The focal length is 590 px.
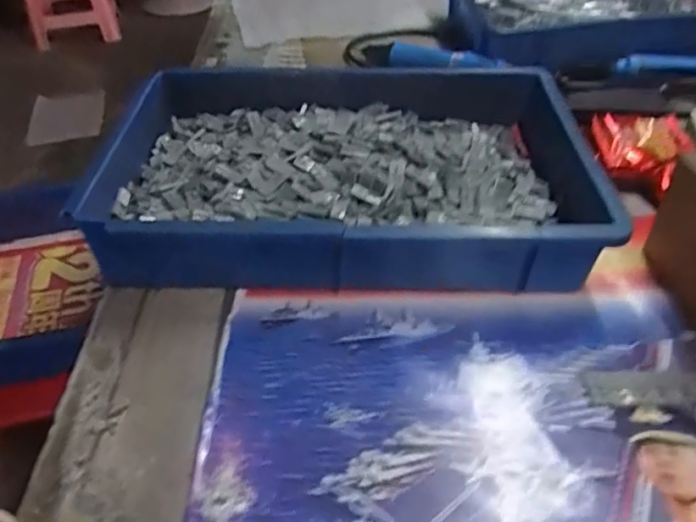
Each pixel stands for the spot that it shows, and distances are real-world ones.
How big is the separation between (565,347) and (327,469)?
203mm

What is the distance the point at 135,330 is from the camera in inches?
18.53

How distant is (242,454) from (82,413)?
12.0cm

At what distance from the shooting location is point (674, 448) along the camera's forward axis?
0.389 m

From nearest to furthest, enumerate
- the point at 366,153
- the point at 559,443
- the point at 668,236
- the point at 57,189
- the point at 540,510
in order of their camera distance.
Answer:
the point at 540,510, the point at 559,443, the point at 668,236, the point at 366,153, the point at 57,189

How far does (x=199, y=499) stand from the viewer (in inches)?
14.03

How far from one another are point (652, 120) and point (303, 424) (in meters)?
0.478

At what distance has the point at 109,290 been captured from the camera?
497 mm

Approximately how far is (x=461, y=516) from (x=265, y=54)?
2.385 feet

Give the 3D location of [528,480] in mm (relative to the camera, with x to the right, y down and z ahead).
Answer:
(112, 136, 373)

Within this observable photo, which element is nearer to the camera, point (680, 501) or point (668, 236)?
point (680, 501)

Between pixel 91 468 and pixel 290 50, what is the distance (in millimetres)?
668

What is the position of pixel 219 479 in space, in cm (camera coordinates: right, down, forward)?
(-8.1, 13.6, 36.8)

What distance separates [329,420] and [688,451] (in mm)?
231

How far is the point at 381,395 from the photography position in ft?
1.367

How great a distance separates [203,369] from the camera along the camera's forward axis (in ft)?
1.441

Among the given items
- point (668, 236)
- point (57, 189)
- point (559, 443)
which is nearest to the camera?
point (559, 443)

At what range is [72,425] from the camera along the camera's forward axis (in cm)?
39.7

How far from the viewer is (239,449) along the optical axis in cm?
38.1

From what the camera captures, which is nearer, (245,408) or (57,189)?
(245,408)

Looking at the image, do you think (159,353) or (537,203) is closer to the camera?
(159,353)

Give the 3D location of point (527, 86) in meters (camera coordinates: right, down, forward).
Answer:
(0.184, -0.178, 0.614)

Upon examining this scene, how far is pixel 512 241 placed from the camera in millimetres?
442
